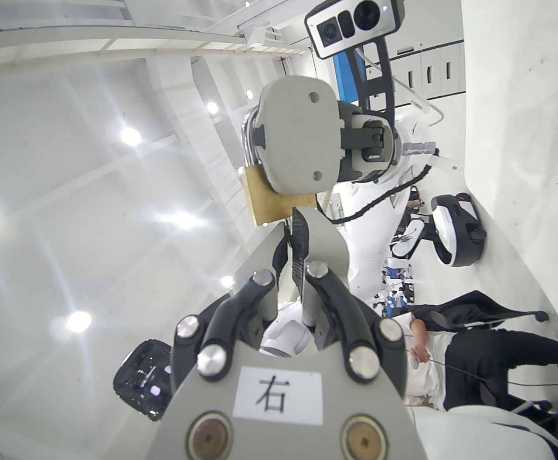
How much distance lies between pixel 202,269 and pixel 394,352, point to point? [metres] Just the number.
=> 4.11
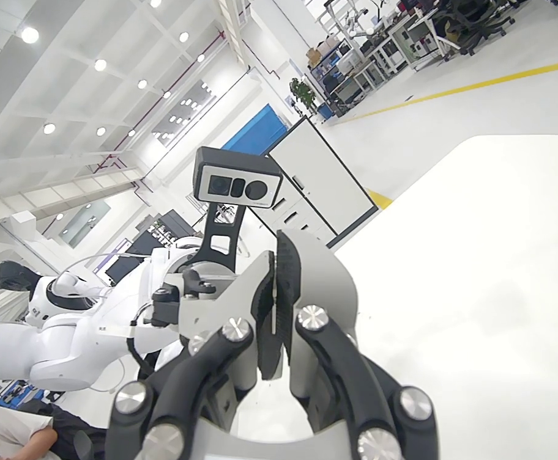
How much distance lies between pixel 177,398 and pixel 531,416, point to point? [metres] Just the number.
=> 0.25
